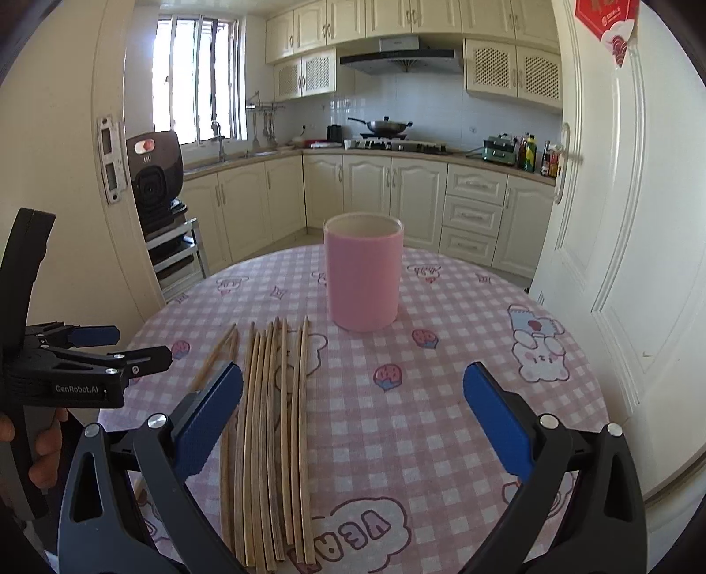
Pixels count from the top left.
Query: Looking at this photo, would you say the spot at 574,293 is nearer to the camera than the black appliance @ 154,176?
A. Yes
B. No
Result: A
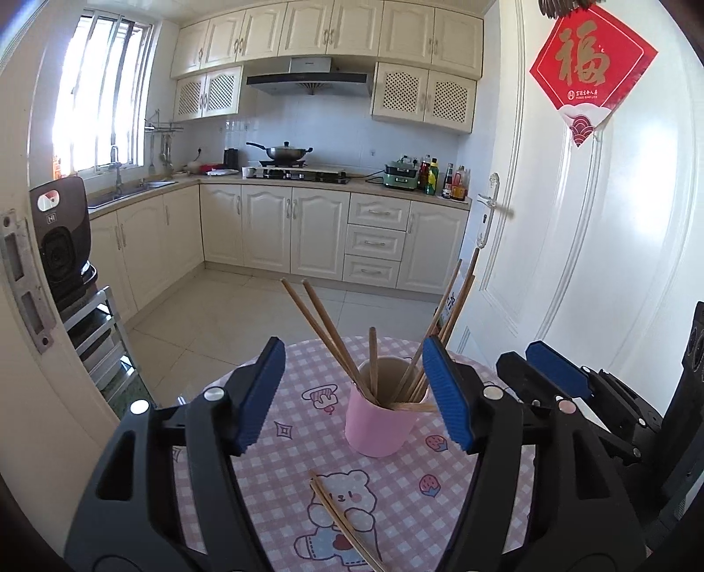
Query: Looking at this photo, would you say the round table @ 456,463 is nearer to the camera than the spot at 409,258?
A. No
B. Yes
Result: B
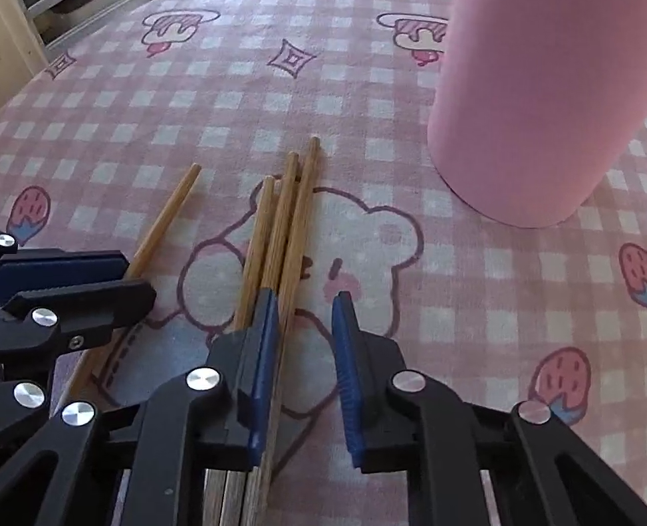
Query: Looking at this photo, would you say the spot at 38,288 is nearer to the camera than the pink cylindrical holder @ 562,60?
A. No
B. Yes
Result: A
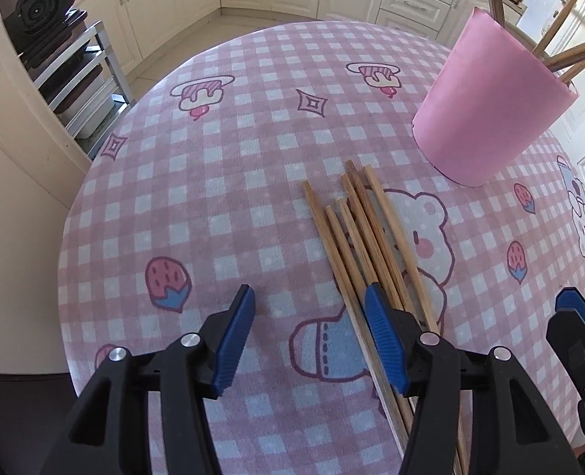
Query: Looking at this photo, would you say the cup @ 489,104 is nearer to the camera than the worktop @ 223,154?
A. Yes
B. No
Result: A
